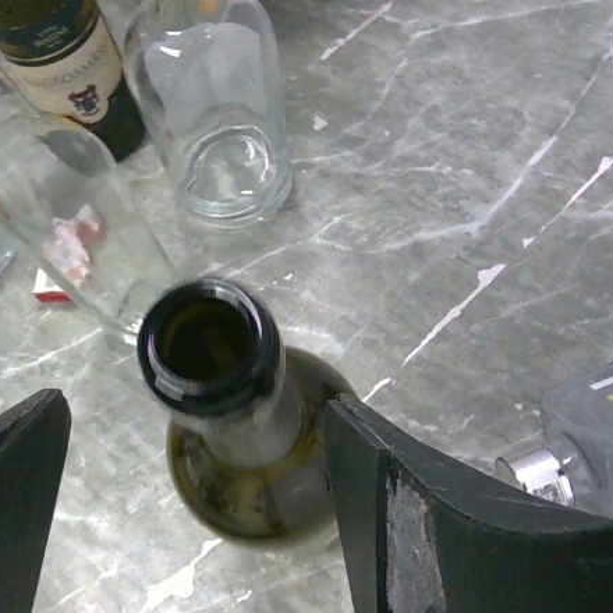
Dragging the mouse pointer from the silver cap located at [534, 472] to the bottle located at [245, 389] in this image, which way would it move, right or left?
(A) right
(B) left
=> (B) left
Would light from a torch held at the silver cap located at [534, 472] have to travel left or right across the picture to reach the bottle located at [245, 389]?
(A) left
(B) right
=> (A) left
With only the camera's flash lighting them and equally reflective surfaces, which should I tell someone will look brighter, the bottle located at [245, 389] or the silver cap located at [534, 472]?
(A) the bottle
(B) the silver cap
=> (A) the bottle
